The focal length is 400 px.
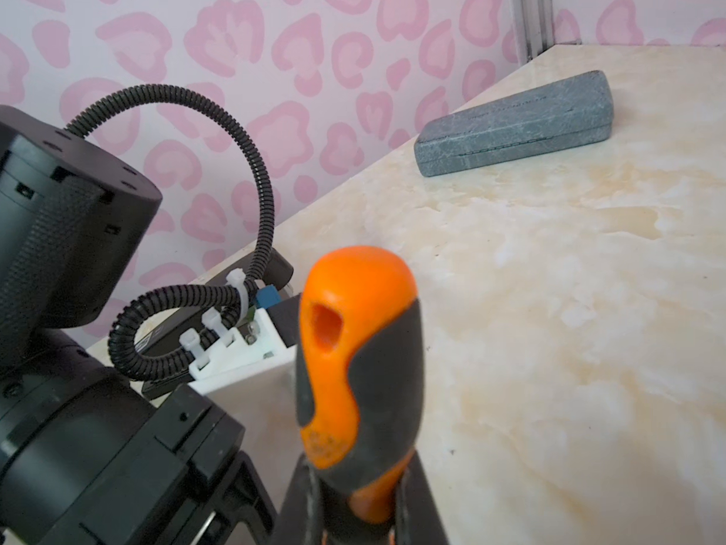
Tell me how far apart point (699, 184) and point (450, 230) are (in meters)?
0.157

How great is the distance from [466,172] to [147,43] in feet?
1.119

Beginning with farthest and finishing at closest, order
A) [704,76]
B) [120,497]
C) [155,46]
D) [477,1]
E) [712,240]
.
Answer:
1. [477,1]
2. [155,46]
3. [704,76]
4. [712,240]
5. [120,497]

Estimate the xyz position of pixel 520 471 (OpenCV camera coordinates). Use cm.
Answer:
(6.9, 8.1, 18.0)

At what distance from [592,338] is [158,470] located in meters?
0.201

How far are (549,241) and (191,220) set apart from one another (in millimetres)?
396

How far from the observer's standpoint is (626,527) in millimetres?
155

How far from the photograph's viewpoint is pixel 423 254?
0.305m

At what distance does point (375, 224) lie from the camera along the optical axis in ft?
1.186

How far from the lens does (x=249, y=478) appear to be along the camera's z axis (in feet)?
0.530

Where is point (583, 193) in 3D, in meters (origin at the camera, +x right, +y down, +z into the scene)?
(0.159, -0.054, 0.287)

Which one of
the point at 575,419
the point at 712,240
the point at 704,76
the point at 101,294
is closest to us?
the point at 101,294

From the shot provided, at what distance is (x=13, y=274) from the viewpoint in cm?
13.3

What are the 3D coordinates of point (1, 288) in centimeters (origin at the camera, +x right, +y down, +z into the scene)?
(-12.6, 0.5, 13.4)

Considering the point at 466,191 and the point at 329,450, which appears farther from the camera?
the point at 466,191

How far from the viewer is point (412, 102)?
20.77 inches

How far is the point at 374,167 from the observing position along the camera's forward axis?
0.444 metres

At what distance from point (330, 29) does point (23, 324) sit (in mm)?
428

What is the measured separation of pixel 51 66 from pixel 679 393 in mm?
526

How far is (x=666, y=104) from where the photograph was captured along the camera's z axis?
32.1 centimetres

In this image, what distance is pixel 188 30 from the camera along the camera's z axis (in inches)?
15.41

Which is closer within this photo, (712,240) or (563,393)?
(563,393)

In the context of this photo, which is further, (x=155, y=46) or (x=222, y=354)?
(x=155, y=46)
